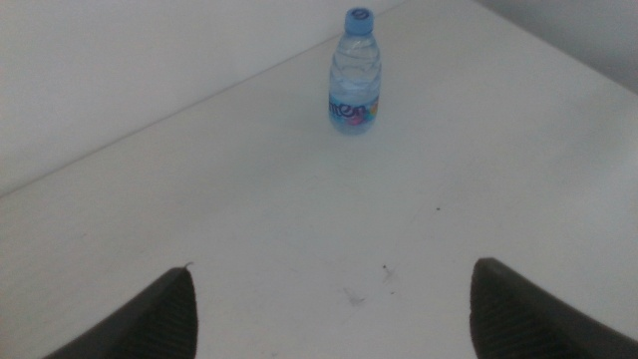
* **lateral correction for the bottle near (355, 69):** right
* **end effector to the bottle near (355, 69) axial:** 439 millimetres
